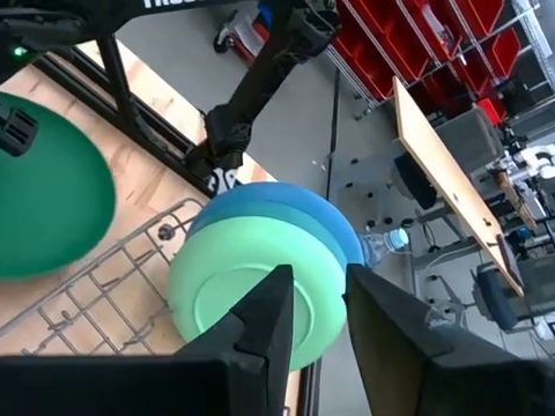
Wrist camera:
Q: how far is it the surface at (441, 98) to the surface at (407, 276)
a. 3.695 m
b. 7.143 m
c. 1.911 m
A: c. 1.911 m
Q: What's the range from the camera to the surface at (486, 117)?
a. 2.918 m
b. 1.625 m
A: a. 2.918 m
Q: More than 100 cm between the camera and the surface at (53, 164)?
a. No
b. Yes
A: a. No
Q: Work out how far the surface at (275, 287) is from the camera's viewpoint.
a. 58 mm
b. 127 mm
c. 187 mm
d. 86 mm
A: d. 86 mm
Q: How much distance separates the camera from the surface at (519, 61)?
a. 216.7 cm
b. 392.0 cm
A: b. 392.0 cm
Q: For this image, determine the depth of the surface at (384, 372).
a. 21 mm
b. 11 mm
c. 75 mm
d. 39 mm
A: c. 75 mm
